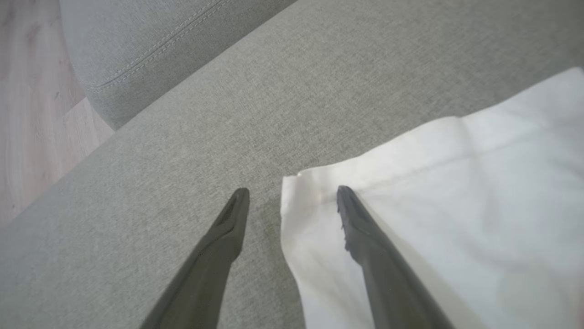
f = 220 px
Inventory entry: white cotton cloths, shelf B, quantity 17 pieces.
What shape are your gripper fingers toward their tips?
They are narrow and tapered, with rounded tips.
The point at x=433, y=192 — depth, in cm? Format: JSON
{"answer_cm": 9.1}
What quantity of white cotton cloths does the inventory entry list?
The entry lists 17 pieces.
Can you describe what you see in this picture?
Two dark gripper fingers are positioned around the corner of a white cloth lying on a grey upholstered surface, with a pale wood-look floor visible in the upper left.
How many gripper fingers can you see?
Two fingers.
